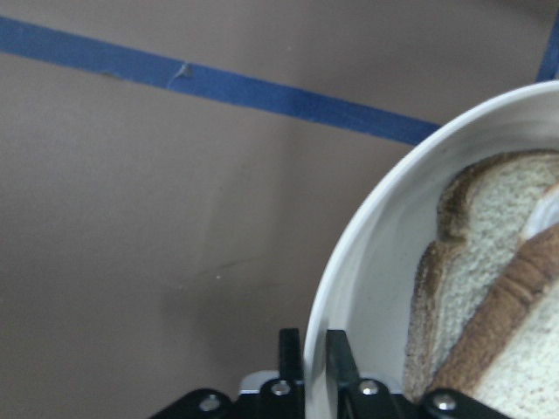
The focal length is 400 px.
### Say the depth of pixel (485, 360). A rough figure will do.
14 cm

### Could you estimate how far pixel (240, 151) is from the camera? A rough figure will do.
14 cm

### How far into the scene is pixel (253, 150), counting from the camera? A rough figure will do.
14 cm

### How far do you reckon pixel (485, 360) is from pixel (240, 151)? A rough figure will do.
11 cm

### Please report the distance between the lens and pixel (106, 285). A rough figure will do.
14 cm

